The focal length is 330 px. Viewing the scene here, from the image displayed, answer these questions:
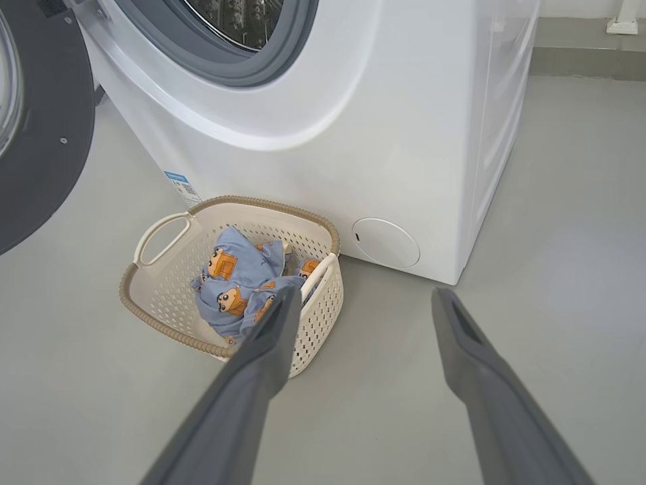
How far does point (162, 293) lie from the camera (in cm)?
51.3

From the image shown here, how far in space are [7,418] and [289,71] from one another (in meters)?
0.662

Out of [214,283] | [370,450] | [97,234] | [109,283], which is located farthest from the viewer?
[97,234]

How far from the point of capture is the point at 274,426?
41.3 cm

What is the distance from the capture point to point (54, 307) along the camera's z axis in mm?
678

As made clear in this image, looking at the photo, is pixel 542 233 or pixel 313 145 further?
pixel 542 233

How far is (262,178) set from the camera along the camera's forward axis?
49.9 centimetres

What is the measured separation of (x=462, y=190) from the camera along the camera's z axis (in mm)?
322

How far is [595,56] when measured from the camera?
2.312 feet

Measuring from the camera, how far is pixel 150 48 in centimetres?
44.8

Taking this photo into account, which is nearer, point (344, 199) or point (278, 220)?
point (344, 199)

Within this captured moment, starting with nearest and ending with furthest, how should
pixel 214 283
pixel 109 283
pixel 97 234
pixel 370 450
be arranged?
pixel 370 450
pixel 214 283
pixel 109 283
pixel 97 234

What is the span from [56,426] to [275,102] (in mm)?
550

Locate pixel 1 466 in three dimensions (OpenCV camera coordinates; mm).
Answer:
(-450, 314, 476)

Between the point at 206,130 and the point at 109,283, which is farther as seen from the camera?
the point at 109,283

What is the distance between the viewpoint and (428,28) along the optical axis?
0.762ft

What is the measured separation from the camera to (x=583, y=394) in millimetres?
337

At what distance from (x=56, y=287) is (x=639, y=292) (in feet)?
3.331

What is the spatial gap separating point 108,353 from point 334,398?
392 mm

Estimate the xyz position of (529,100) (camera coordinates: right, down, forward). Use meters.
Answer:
(0.492, -0.341, 0.739)

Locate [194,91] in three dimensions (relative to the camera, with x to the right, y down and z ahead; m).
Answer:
(-0.173, -0.204, 0.462)
